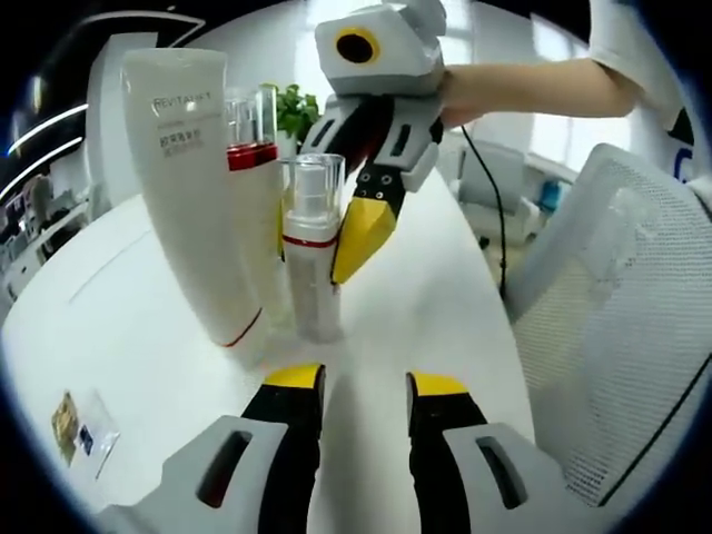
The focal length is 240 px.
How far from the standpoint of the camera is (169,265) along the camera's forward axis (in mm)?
84

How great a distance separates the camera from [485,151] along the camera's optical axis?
136.6 centimetres

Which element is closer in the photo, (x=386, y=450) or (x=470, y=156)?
(x=386, y=450)

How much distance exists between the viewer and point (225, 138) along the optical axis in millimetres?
92

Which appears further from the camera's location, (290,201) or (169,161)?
(290,201)

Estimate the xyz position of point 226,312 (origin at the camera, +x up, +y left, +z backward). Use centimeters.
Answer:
(-2.5, 7.2, -11.0)

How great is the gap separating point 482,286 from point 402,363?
0.130 m

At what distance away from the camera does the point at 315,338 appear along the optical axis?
16.3 cm

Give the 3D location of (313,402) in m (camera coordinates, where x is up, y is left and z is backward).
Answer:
(-0.051, 0.018, -0.076)

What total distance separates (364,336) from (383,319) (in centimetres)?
2.3

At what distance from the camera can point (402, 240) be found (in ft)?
0.977

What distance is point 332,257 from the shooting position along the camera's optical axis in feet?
0.414

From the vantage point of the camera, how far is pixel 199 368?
13.1 cm

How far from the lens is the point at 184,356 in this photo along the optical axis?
0.446ft

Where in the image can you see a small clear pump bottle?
[314,245]

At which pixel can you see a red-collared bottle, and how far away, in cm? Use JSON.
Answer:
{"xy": [255, 139], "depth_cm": 11.4}

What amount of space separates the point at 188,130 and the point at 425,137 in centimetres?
12.2

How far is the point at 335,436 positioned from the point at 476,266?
231 millimetres

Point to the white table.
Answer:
(134,334)

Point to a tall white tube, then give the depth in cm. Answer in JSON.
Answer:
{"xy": [196, 188], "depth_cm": 8.0}

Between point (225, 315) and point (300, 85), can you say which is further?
point (300, 85)
